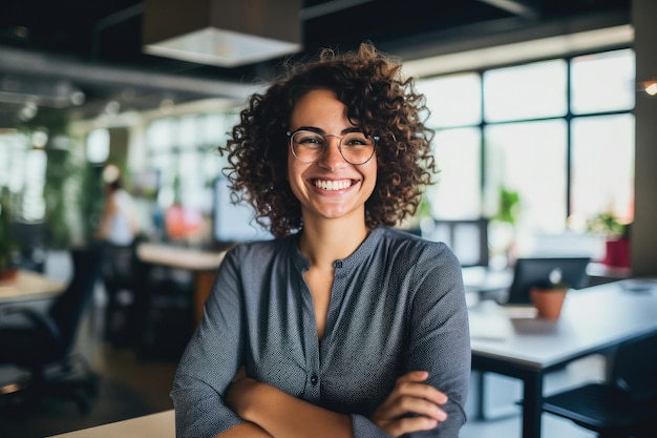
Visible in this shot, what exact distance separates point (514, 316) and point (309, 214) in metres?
1.76

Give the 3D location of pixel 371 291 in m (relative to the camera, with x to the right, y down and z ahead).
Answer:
(0.11, 0.18, 1.54)

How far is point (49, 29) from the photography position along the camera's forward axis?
8297 mm

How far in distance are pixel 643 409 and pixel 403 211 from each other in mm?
1588

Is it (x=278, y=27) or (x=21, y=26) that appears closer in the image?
(x=278, y=27)

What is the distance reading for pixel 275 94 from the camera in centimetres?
175

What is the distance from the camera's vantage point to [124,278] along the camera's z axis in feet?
20.3

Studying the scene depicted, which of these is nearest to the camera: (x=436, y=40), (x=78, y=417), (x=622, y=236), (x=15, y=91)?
(x=78, y=417)

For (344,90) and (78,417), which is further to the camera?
(78,417)

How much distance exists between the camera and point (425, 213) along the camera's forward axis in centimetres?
827

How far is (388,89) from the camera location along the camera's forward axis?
1.62 m

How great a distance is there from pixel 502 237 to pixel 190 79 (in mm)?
5241

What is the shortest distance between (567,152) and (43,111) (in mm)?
8858

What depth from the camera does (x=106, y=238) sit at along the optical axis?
7910mm

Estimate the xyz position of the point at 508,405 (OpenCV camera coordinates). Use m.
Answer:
(1.19, 1.24, 4.11)

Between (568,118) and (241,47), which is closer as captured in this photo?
(241,47)

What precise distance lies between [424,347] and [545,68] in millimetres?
6919

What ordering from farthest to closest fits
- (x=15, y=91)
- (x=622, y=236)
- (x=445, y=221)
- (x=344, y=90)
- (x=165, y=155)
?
1. (x=165, y=155)
2. (x=15, y=91)
3. (x=622, y=236)
4. (x=445, y=221)
5. (x=344, y=90)

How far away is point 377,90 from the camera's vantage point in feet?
5.24

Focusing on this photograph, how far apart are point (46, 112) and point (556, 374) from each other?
9.67 meters

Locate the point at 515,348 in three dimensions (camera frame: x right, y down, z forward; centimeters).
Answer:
(72, 50, 240)

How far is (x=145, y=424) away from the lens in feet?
5.27

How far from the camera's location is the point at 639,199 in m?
5.66
